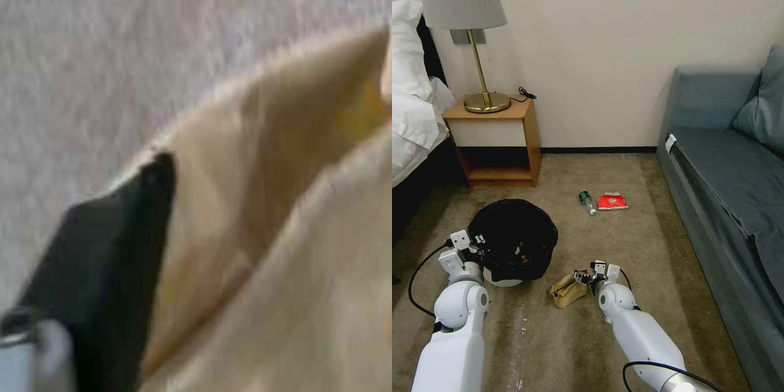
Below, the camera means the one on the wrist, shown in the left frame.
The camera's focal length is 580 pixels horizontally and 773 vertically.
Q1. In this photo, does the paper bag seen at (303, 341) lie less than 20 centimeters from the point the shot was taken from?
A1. Yes

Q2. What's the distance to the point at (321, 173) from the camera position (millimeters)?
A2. Approximately 132 millimeters

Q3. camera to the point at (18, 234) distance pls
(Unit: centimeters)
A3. Approximately 24.4 centimeters

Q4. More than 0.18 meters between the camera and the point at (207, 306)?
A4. No

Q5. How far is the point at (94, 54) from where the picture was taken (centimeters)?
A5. Approximately 24.7 centimeters

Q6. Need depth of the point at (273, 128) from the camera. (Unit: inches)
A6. Approximately 5.2 inches

